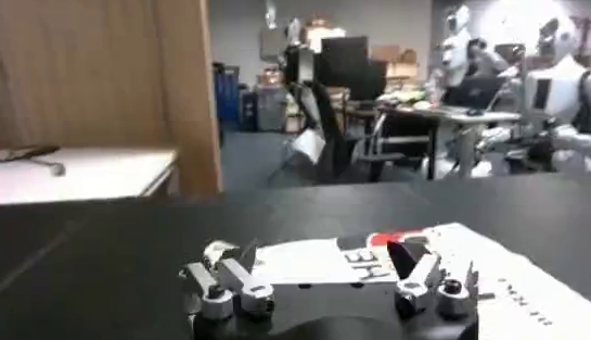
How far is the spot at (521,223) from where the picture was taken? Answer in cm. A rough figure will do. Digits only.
50

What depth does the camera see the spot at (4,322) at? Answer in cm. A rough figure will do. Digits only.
34

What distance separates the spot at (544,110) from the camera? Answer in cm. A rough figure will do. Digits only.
182

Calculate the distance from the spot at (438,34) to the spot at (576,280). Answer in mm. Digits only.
6806

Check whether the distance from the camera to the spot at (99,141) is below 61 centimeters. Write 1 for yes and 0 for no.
0

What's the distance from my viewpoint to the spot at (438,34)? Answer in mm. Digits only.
6252

